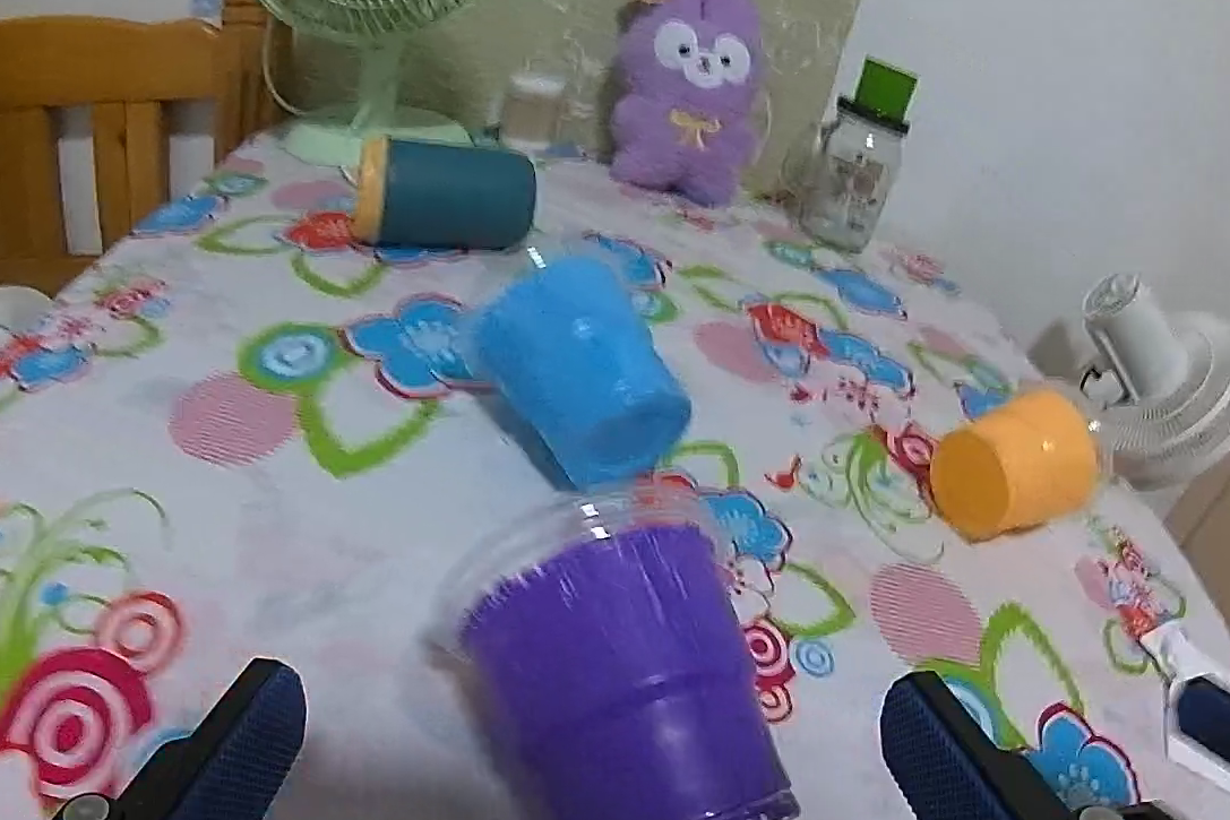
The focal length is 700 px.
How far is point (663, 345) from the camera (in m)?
0.372
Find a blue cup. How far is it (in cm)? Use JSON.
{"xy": [583, 379], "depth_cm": 24.1}
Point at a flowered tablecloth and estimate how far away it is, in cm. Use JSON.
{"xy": [153, 469], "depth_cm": 22.2}
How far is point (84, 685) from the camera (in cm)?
15.3
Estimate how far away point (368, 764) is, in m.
0.165
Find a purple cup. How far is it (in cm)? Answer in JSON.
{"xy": [628, 696], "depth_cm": 13.3}
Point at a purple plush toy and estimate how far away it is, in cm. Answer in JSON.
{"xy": [690, 96], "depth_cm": 55.3}
